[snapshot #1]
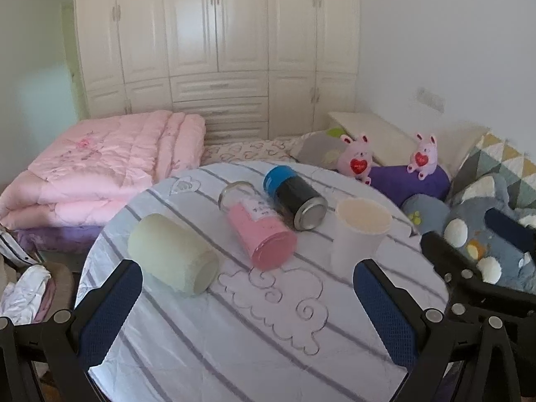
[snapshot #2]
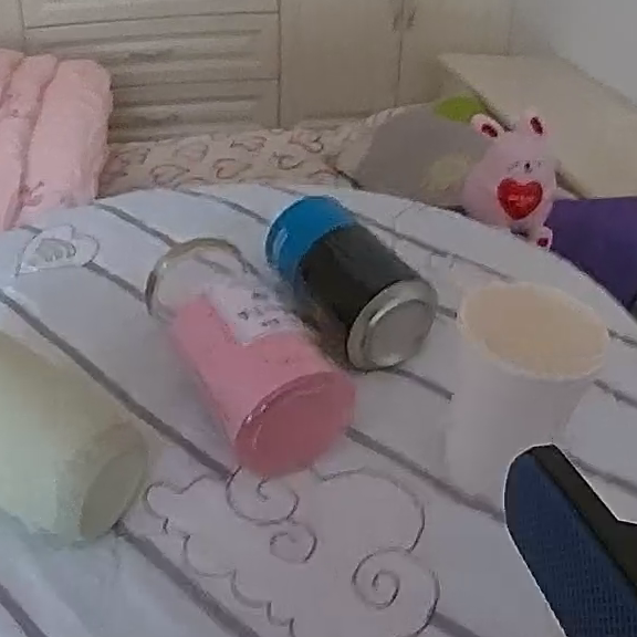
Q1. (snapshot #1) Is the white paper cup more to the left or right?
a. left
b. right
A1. b.

